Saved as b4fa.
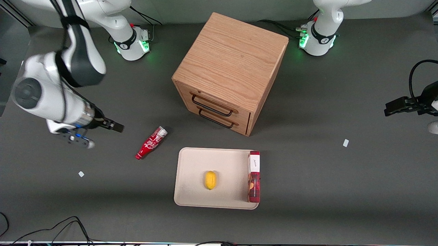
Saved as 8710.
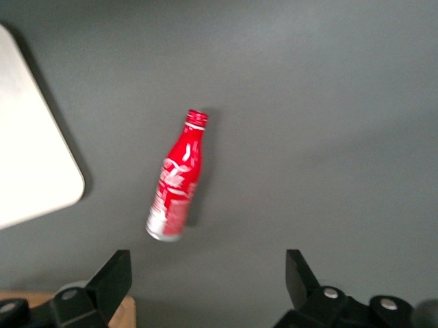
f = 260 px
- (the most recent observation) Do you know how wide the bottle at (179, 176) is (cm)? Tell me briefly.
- For the bottle at (179, 176), the width is 5.0 centimetres.
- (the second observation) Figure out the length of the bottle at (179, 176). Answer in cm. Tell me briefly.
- The real-world length of the bottle at (179, 176) comes to approximately 18.8 centimetres.
